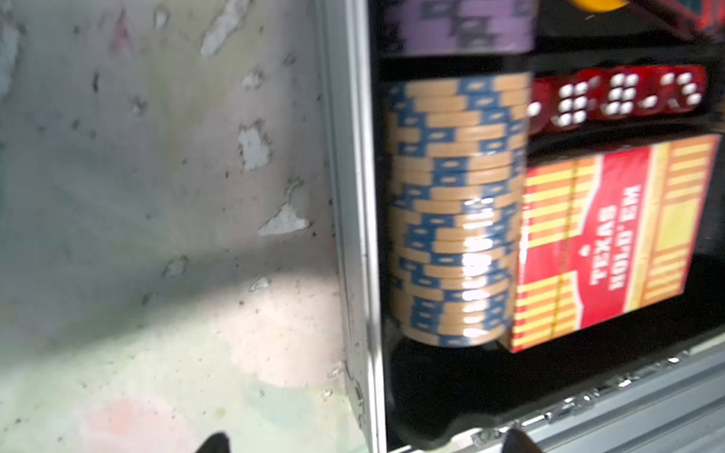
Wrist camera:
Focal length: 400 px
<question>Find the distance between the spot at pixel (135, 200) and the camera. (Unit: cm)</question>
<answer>11.2 cm from the camera.</answer>
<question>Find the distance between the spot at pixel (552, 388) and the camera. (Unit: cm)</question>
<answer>14.4 cm from the camera.</answer>
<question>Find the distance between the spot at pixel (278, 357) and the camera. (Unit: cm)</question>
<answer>14.6 cm from the camera.</answer>
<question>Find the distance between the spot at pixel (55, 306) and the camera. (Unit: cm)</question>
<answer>11.6 cm from the camera.</answer>
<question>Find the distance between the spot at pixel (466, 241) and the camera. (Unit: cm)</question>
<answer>9.9 cm from the camera.</answer>
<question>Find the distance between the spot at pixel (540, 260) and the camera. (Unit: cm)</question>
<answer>13.2 cm from the camera.</answer>
